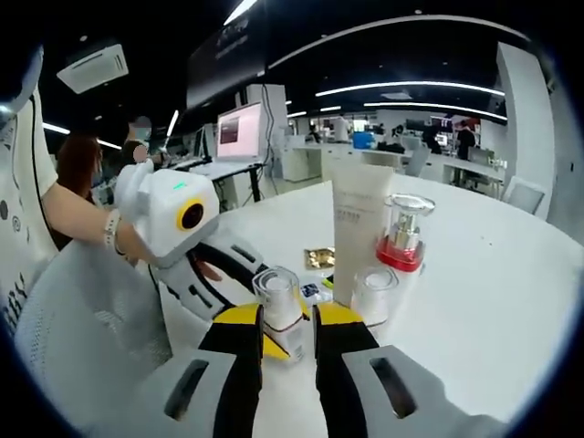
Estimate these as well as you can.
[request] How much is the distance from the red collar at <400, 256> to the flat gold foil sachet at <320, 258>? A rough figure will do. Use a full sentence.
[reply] A string stretched from the red collar at <400, 256> to the flat gold foil sachet at <320, 258> would measure 23cm.
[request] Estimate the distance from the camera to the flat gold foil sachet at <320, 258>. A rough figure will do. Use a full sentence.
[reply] The flat gold foil sachet at <320, 258> has a depth from the camera of 35cm.
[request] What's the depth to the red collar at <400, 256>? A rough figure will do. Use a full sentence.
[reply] The red collar at <400, 256> has a depth from the camera of 13cm.
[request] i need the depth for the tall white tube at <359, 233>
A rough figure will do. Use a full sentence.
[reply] The range from the camera to the tall white tube at <359, 233> is 16cm.
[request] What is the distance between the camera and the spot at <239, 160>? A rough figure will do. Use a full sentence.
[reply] The spot at <239, 160> has a depth from the camera of 77cm.
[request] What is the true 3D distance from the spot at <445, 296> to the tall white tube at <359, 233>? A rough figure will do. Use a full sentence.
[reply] The distance from the spot at <445, 296> to the tall white tube at <359, 233> is 21cm.
